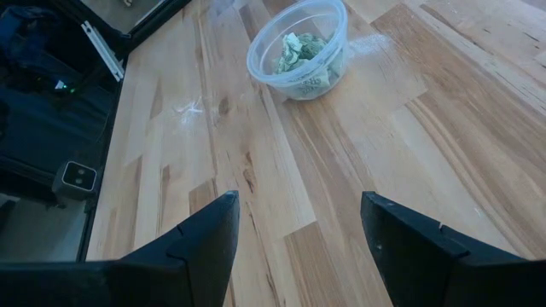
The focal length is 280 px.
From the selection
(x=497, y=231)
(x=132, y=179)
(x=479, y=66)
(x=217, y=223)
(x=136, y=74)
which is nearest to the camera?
(x=217, y=223)

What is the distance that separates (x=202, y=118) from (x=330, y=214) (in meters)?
0.237

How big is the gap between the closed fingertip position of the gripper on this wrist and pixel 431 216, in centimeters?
11.6

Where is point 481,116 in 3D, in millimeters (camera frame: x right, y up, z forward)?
(144, 27, 192)

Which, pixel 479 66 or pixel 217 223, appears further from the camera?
pixel 479 66

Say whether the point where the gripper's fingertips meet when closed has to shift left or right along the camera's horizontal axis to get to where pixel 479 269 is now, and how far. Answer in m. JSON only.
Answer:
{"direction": "right", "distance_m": 0.028}

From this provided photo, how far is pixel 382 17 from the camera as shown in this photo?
290mm

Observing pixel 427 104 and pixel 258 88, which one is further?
pixel 258 88

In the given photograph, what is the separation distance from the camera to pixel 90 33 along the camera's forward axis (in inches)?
22.66

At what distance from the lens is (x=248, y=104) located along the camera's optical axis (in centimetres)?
33.8

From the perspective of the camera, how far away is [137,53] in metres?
0.675

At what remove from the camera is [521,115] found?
0.179m

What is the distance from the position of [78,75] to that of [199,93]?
16.65 inches

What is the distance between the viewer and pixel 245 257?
237 mm

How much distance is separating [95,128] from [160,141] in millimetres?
334

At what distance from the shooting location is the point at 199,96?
0.411 m

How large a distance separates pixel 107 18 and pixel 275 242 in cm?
66.5

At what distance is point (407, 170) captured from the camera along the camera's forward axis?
201mm

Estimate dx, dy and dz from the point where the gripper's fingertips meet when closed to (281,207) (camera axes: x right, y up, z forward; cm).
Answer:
(-0.5, -2.8, 13.4)

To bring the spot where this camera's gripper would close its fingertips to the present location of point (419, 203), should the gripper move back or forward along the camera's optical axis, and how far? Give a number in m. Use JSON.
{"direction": "forward", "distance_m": 0.077}

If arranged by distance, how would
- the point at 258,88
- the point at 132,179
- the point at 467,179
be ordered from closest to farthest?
1. the point at 467,179
2. the point at 258,88
3. the point at 132,179

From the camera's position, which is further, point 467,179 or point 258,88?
point 258,88

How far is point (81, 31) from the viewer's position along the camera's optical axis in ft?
1.938

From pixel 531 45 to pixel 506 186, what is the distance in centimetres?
11.1

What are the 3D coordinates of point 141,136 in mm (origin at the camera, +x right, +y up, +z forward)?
(-220, 31, 452)

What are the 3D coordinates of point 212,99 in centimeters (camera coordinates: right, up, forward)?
(-8.9, 7.8, 39.0)

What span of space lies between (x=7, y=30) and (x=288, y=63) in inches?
24.88
